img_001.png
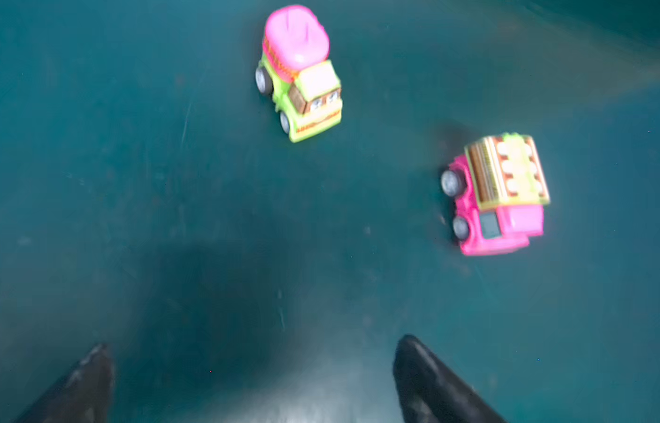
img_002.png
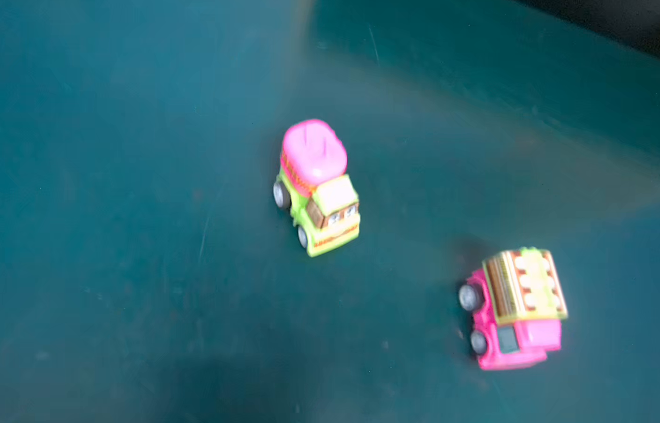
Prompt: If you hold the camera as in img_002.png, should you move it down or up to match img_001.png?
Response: down

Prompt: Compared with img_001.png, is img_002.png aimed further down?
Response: no

